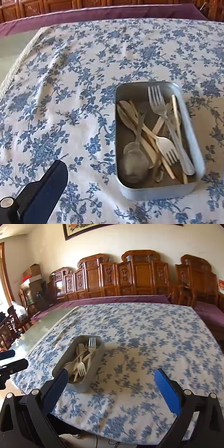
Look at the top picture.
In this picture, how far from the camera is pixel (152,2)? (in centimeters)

123 centimeters

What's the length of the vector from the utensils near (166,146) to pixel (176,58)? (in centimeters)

32 centimeters

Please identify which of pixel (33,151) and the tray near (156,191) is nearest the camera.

The tray near (156,191)

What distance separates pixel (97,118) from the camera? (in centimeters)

39 centimeters

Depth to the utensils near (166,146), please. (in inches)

12 inches

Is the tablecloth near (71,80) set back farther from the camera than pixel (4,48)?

No

